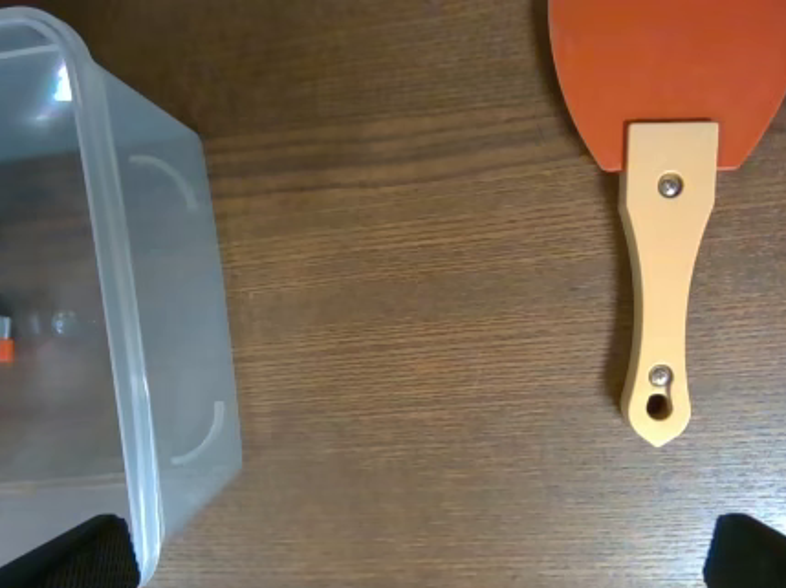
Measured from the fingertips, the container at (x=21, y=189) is 11.5 inches away.
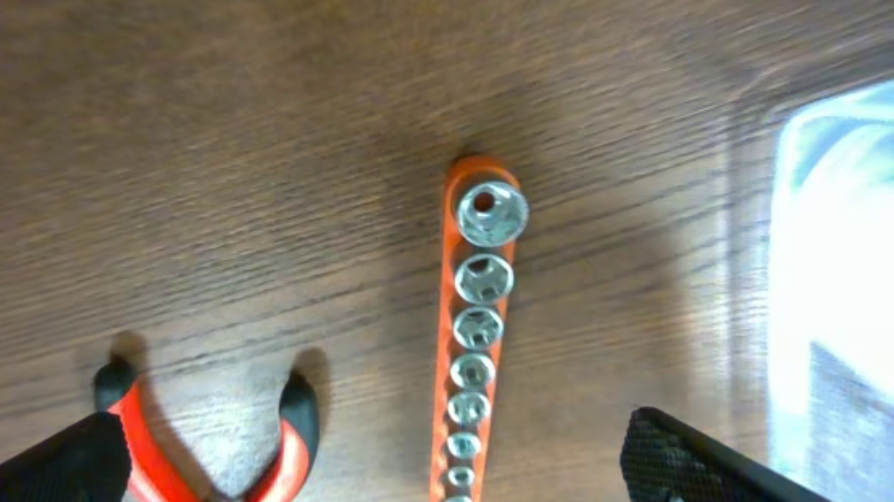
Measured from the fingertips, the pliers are 4.9 inches away.
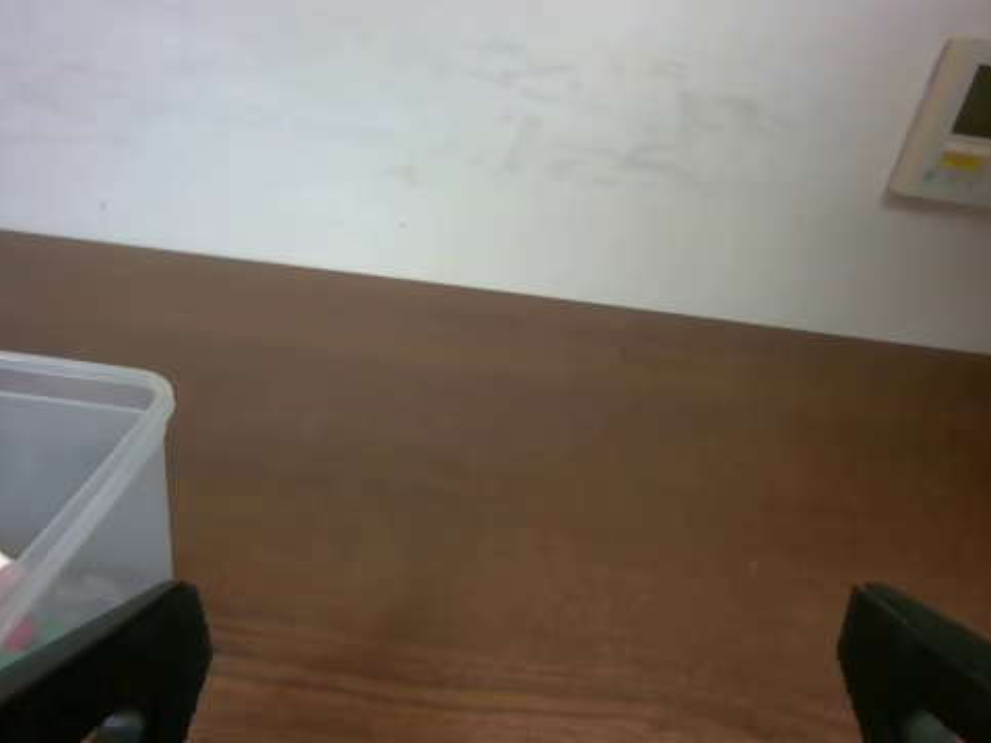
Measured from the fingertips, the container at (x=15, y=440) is 10.6 inches away.
